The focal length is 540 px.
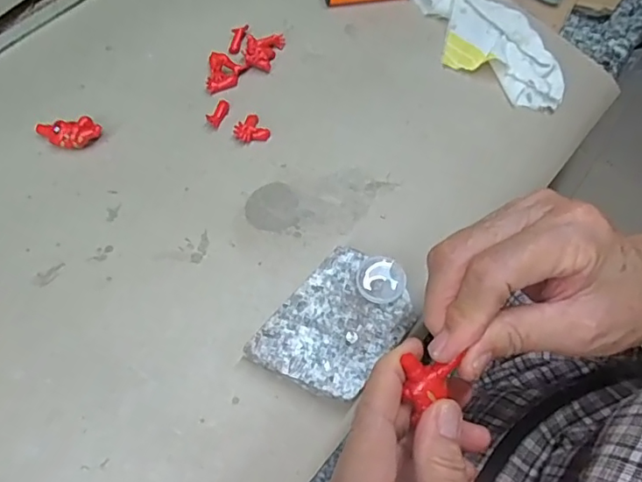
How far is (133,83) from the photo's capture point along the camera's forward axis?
376 millimetres

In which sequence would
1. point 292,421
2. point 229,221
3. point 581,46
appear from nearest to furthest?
1. point 292,421
2. point 229,221
3. point 581,46

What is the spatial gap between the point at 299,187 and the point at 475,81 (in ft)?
0.502

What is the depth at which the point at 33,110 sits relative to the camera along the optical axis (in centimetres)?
35.9

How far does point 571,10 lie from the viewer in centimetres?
43.5

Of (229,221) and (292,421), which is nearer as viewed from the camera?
(292,421)

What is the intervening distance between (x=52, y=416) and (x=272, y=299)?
12.7cm

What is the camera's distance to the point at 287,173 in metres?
0.350

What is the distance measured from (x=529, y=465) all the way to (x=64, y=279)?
297 mm

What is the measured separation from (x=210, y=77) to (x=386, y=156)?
13.3 cm

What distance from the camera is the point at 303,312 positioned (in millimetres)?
293

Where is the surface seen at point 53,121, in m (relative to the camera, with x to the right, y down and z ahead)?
(-0.173, -0.078, 0.351)

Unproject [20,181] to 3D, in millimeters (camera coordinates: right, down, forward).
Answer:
(-186, -37, 335)

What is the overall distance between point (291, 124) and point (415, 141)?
0.085m

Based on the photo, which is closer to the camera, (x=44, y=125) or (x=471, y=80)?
(x=44, y=125)

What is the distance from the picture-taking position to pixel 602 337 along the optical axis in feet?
0.749

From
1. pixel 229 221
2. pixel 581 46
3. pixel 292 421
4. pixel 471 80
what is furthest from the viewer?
pixel 581 46

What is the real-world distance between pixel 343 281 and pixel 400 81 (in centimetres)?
16.8

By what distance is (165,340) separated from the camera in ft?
0.978

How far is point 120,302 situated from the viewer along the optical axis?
0.306m

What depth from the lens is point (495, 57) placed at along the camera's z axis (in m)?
0.380

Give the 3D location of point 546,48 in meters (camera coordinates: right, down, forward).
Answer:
(0.164, -0.140, 0.394)
